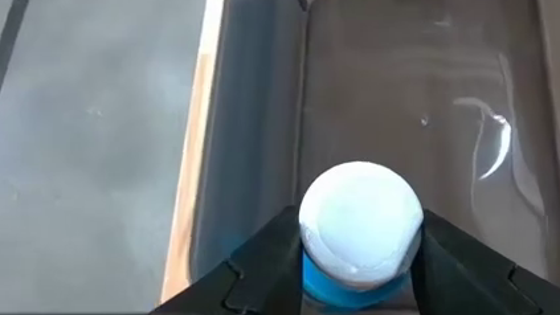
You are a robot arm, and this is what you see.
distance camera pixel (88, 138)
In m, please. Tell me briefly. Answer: The camera is 1.36 m from pixel (88, 138).
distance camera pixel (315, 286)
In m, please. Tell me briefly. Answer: The camera is 0.10 m from pixel (315, 286).
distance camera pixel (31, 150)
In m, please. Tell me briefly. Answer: The camera is 1.42 m from pixel (31, 150).
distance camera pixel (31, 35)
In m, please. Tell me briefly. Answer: The camera is 1.60 m from pixel (31, 35).
